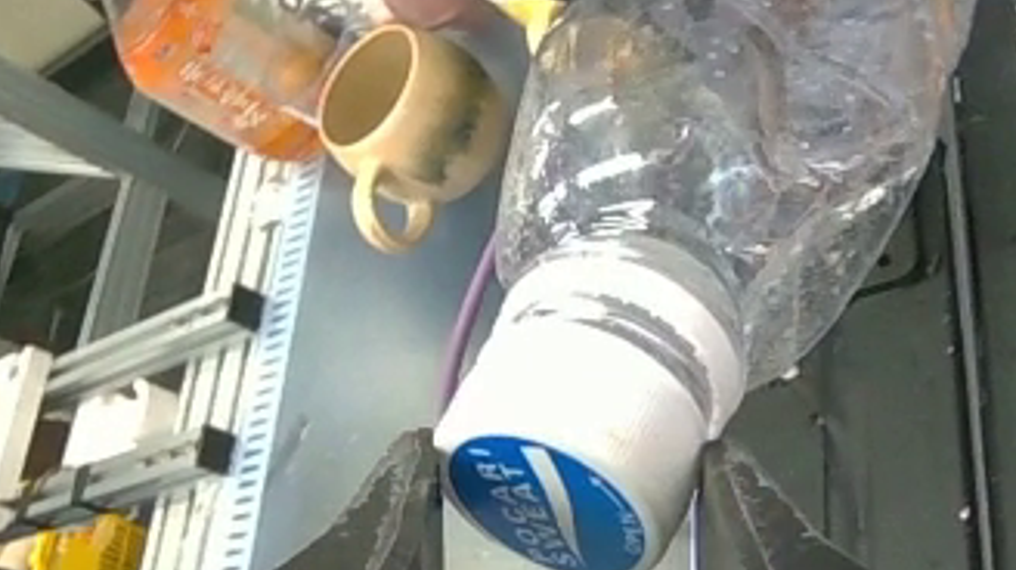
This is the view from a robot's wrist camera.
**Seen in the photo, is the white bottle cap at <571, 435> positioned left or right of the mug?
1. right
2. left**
1.

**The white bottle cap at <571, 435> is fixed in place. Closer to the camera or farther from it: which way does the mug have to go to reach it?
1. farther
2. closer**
2.

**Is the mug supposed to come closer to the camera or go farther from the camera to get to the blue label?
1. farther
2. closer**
2.

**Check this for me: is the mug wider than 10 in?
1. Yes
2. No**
2.

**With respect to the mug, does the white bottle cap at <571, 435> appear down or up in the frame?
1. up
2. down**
2.

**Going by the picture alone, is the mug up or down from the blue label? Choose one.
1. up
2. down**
1.

